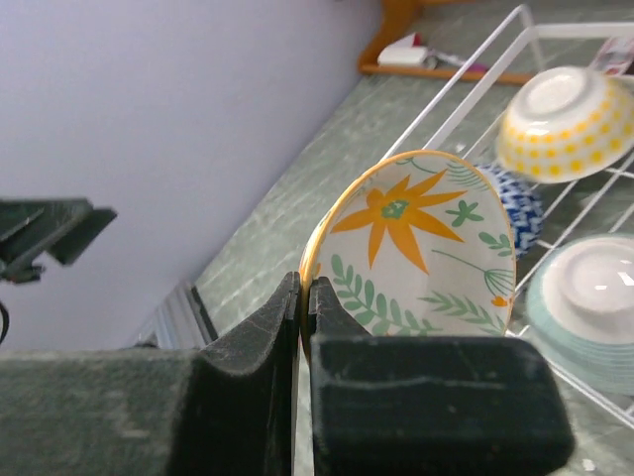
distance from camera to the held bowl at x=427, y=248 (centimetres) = 19
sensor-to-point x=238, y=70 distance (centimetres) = 67
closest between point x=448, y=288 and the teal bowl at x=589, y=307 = point x=448, y=288
